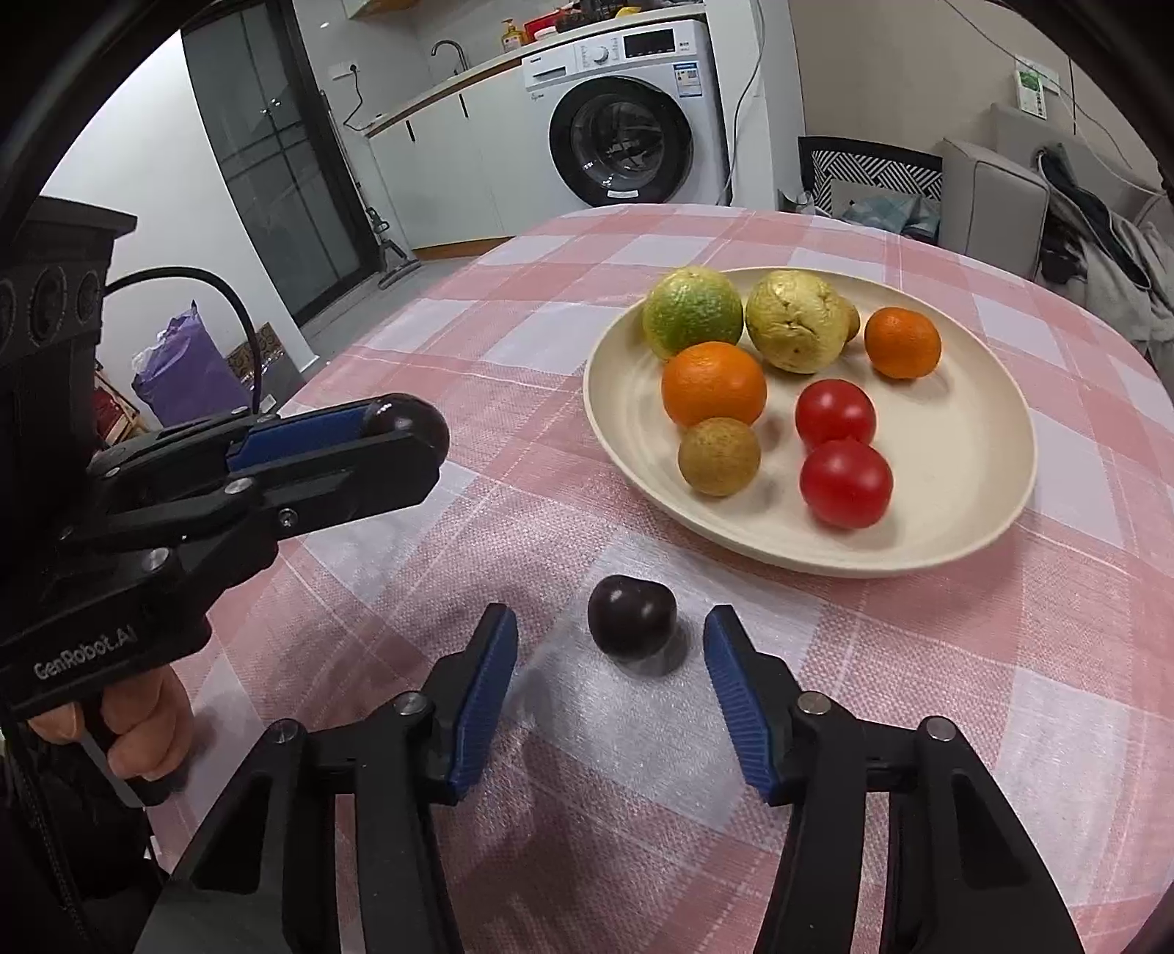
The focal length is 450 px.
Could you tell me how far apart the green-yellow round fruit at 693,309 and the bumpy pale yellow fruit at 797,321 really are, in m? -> 0.044 meters.
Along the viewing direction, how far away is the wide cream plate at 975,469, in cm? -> 13.7 centimeters.
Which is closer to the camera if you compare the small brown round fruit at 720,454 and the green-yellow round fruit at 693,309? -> The small brown round fruit.
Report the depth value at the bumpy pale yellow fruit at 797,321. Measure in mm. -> 160 millimeters.
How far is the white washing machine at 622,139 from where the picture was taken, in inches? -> 45.4 inches.
